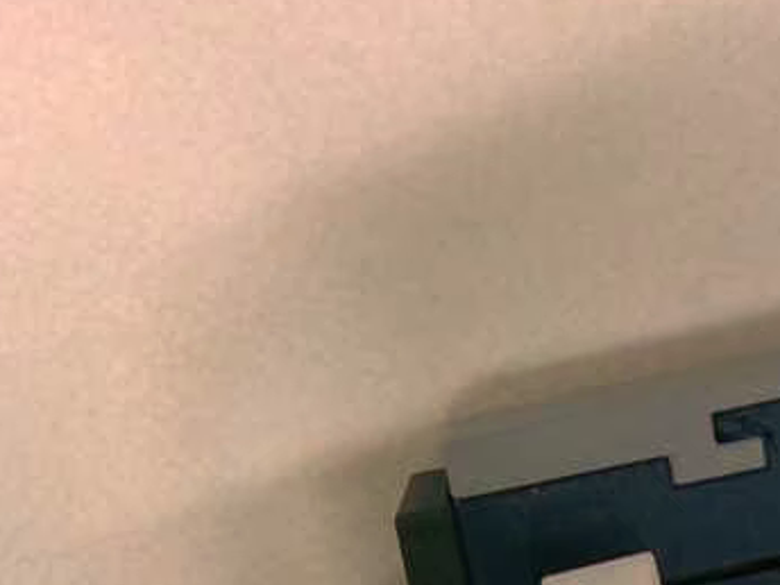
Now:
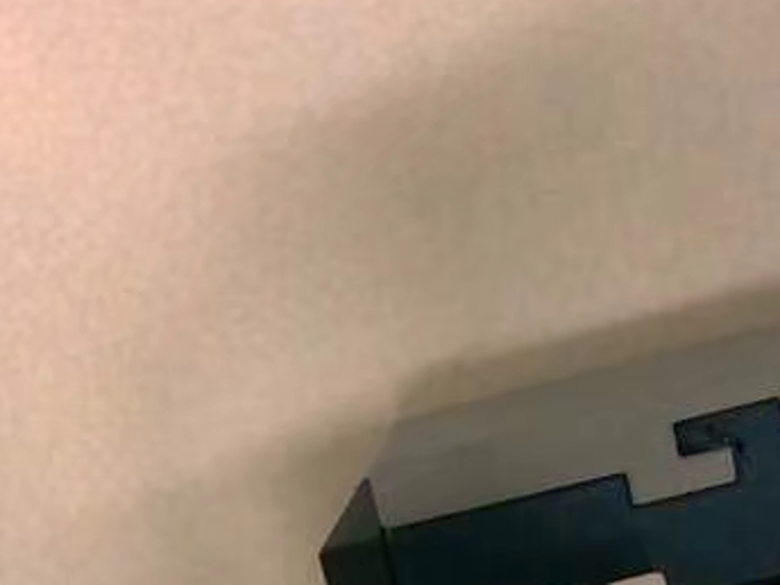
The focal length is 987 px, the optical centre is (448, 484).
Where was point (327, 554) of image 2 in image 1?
[402, 521]
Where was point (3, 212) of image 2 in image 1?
[90, 220]
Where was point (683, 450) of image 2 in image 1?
[719, 437]
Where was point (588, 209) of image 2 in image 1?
[624, 237]
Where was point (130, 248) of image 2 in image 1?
[204, 257]
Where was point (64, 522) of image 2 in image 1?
[130, 508]
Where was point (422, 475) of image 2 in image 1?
[489, 452]
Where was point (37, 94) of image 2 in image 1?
[127, 115]
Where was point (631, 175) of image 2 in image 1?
[664, 208]
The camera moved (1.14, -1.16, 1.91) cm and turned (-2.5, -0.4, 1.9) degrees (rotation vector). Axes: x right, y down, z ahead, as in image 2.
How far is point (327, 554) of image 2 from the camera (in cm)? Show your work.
Match in image 1: (402, 521)
Lens distortion: small
With the camera's turn undone = (402, 521) rotated by (2.5, 0.4, -1.9) degrees = (409, 479)
Parallax in x = 409 − 327 = 82 px
Pixels from centre = 409 − 448 = -39 px
Depth = (focal length × move right − pixels from centre × move ahead) ÷ parallax = (987 × 1.14 − (-39) × 1.91) ÷ 82 = (1125.18 − (-74.49)) ÷ 82 = 1199.67 ÷ 82 = 14.6 cm
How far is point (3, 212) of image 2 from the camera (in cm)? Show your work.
Match in image 1: (90, 220)
Lens distortion: small
With the camera's turn undone = (90, 220) rotated by (2.5, 0.4, -1.9) degrees = (84, 186)
Parallax in x = 84 − 3 = 81 px
Pixels from centre = 84 − 448 = -364 px
Depth = (focal length × move right − pixels from centre × move ahead) ÷ parallax = (987 × 1.14 − (-364) × 1.91) ÷ 81 = (1125.18 − (-695.24)) ÷ 81 = 1820.42 ÷ 81 = 22.5 cm
